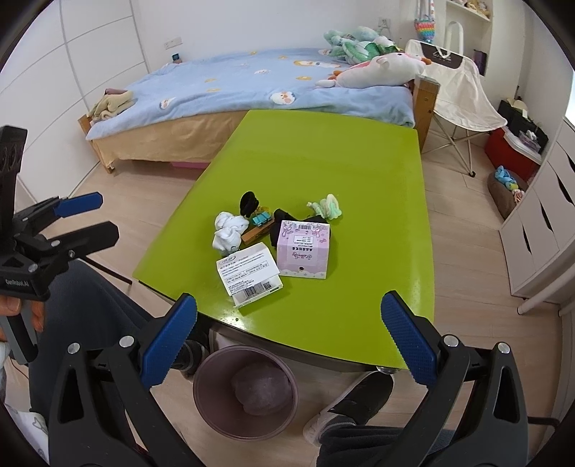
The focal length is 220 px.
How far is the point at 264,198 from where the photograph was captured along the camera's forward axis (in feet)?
1.223

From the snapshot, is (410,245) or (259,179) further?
(259,179)

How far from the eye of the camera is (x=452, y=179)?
36.24 inches

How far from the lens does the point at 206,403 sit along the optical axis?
1.102 feet

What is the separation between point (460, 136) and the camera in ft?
3.437

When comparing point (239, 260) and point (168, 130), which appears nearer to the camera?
point (239, 260)

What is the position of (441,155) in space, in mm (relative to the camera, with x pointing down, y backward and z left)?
(-466, -1040, -927)

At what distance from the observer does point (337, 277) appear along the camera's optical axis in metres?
0.277

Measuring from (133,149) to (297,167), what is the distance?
3.549ft

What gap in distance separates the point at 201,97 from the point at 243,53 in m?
1.136

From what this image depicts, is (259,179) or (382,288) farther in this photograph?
(259,179)

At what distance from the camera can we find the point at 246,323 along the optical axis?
25.0cm

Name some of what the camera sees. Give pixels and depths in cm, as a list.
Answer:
- bin (246, 397): 45.4 cm

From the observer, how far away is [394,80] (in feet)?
1.672

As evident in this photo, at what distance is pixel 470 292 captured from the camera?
57.8 cm

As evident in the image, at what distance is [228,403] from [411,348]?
1.783ft

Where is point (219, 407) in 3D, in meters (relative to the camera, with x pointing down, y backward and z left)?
(0.396, -0.366, 0.154)

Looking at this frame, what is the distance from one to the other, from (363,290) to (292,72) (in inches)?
40.73
